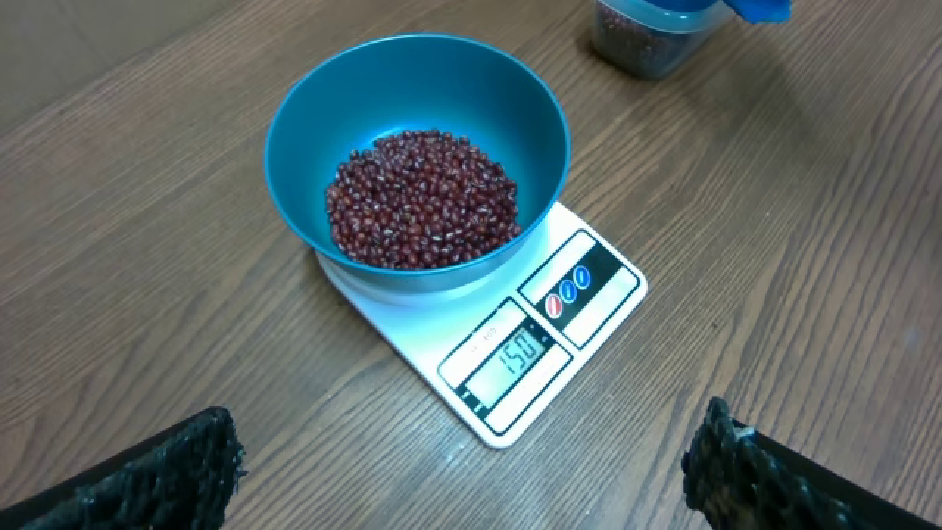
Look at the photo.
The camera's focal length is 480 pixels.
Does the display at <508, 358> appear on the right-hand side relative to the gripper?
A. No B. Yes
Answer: B
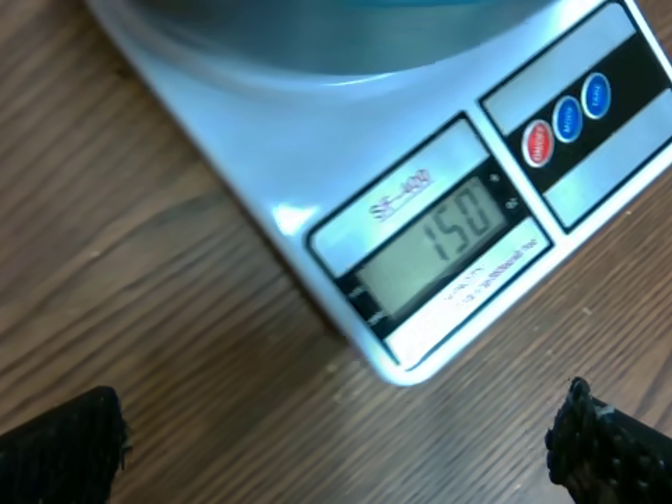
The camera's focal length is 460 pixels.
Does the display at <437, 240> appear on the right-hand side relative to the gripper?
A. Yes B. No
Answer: A
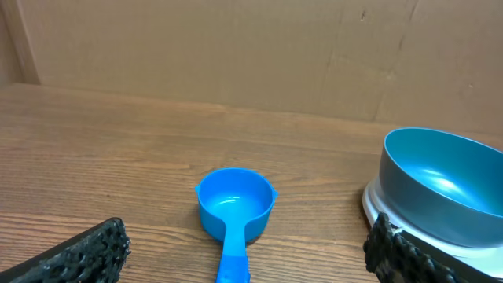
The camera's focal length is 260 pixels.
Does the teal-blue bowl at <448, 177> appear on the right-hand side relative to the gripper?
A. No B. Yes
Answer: B
